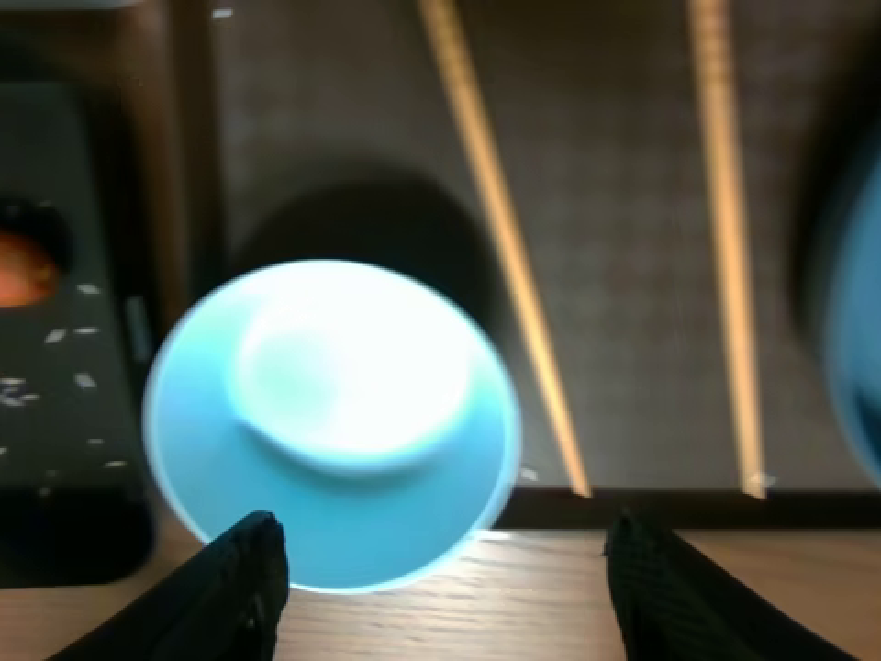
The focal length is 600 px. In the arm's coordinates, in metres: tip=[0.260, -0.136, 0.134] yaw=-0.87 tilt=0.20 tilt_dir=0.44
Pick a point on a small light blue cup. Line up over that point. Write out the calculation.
Small light blue cup: at (333, 403)
Spot straight below the gripper: (421, 324)
Gap right in the picture: about -0.036 m
Gap up in the picture: about -0.033 m
Picture right, in the arm's axes = (cos(yaw), sin(yaw)) = (cos(-0.87), sin(-0.87)) = (0.645, -0.764)
Picture up, in the arm's axes = (-sin(yaw), cos(yaw)) = (0.764, 0.645)
Move = gap right * picture right + gap up * picture up = -0.036 * (0.645, -0.764) + (-0.033) * (0.764, 0.645) = (-0.048, 0.006) m
Goal = tip + move = (0.260, -0.136) + (-0.048, 0.006) = (0.212, -0.130) m
Length of the move = sqrt((-0.048)^2 + 0.006^2) = 0.048 m
Lined up already (within 0.02 m)? 0.048 >= 0.02, so no
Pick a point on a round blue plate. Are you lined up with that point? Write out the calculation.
Round blue plate: at (377, 524)
Spot straight below the gripper: (421, 324)
Gap right in the picture: about -0.017 m
Gap up in the picture: about -0.075 m
Picture right, in the arm's axes = (cos(yaw), sin(yaw)) = (cos(-0.87), sin(-0.87)) = (0.645, -0.764)
Picture up, in the arm's axes = (-sin(yaw), cos(yaw)) = (0.764, 0.645)
Move = gap right * picture right + gap up * picture up = -0.017 * (0.645, -0.764) + (-0.075) * (0.764, 0.645) = (-0.068, -0.035) m
Goal = tip + move = (0.260, -0.136) + (-0.068, -0.035) = (0.192, -0.171) m
Length of the move = sqrt((-0.068)^2 + (-0.035)^2) = 0.076 m
Lined up (within 0.02 m)? 0.076 >= 0.02, so no
